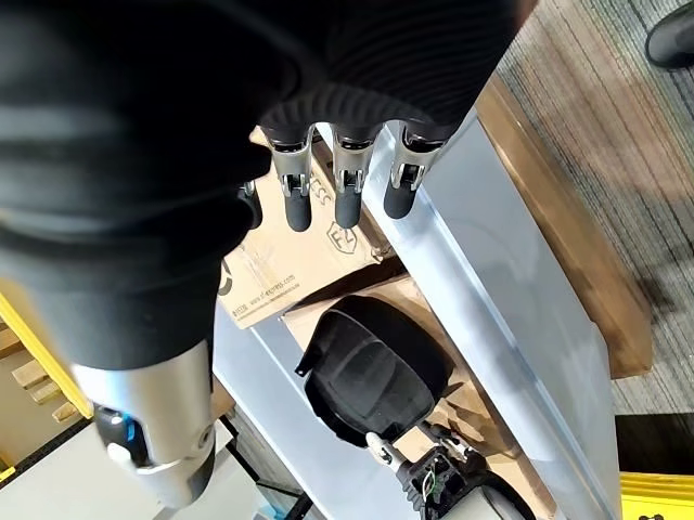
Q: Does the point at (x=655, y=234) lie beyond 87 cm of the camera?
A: no
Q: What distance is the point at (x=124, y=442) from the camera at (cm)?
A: 7.2 cm
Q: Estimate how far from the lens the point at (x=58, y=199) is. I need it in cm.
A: 4.5 cm
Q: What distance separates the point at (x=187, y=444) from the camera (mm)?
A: 80 mm
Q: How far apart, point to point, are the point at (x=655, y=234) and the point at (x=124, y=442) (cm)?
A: 68.6 cm
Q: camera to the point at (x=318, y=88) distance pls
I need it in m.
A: 0.066 m
